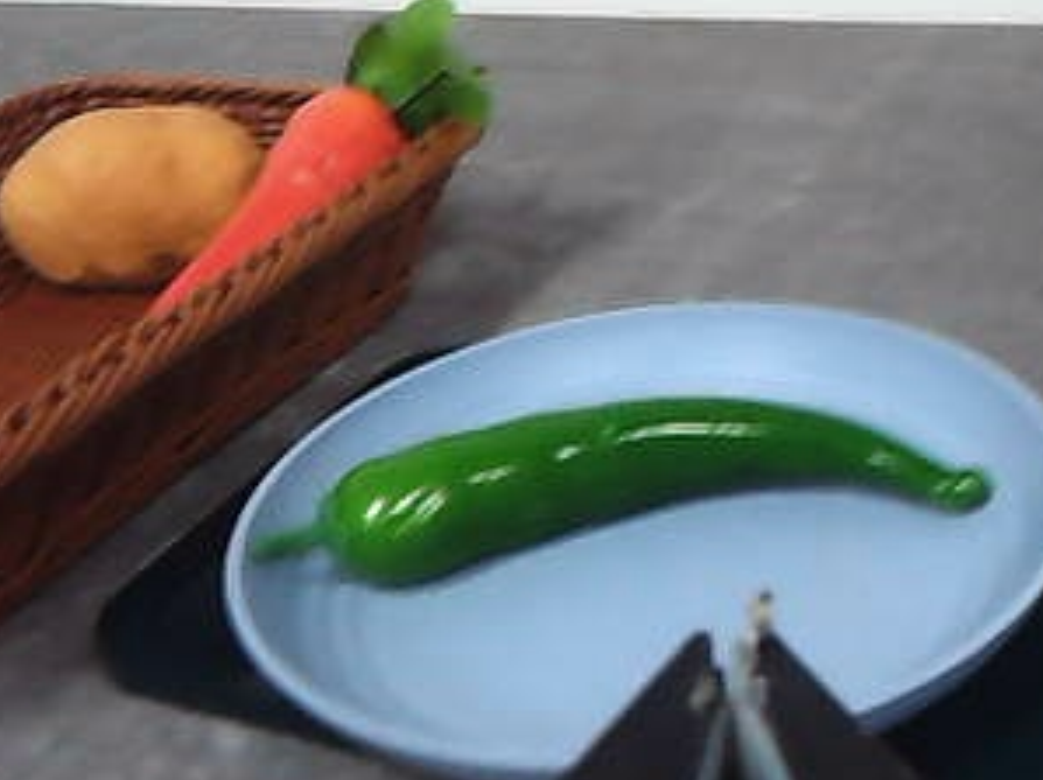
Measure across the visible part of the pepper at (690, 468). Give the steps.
Real size ≈ 14.6 cm
Edge pixels: (316, 518), (902, 441)
Size in the image = sqrt((902 - 316)^2 + (518 - 441)^2) = 591 px
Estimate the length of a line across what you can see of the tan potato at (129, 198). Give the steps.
Real size ≈ 5.8 cm
Edge pixels: (129, 110), (129, 285)
Size in the image = 285 - 110 = 175 px
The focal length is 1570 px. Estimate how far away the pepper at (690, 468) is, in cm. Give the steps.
Depth = focal length * real size / size in the image = 1570 * 14.6 / 591 = 38.8 cm
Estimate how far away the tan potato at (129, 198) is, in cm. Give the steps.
Depth = focal length * real size / size in the image = 1570 * 5.8 / 175 = 52.0 cm
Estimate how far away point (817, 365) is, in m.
0.435
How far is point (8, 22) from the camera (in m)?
0.936
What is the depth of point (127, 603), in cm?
40.1
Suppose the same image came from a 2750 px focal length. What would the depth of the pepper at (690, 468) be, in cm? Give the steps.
Depth = focal length * real size / size in the image = 2750 * 14.6 / 591 = 67.9 cm
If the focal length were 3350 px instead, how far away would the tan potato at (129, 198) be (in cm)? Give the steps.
Depth = focal length * real size / size in the image = 3350 * 5.8 / 175 = 111.0 cm
